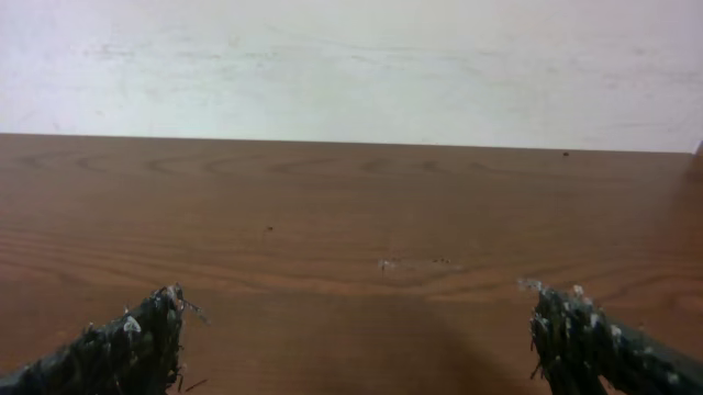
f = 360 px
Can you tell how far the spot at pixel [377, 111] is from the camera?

about 23.1 inches

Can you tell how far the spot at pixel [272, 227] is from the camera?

about 16.0 inches

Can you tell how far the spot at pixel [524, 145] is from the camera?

about 23.7 inches

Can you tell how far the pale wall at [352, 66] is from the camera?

about 21.8 inches

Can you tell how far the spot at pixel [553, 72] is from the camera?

about 21.4 inches

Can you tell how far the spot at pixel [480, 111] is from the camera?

about 22.7 inches

